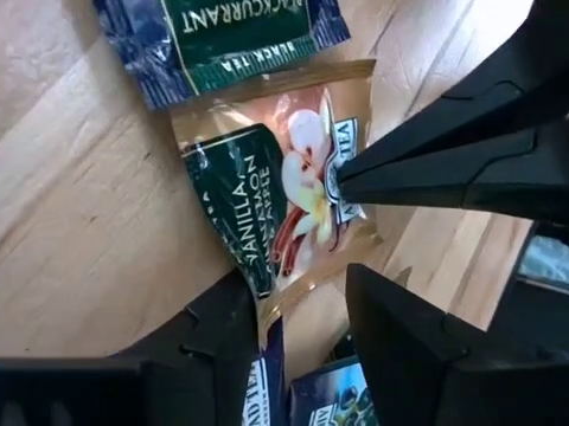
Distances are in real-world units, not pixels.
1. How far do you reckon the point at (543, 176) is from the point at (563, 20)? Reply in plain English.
roughly 0.040 m
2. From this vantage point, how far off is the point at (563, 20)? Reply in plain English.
Looks like 0.096 m.
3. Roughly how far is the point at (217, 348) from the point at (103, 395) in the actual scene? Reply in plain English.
Approximately 0.028 m.
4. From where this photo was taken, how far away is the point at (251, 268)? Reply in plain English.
Estimated at 0.102 m.
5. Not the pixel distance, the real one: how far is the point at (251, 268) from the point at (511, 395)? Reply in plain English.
It comes to 0.067 m.
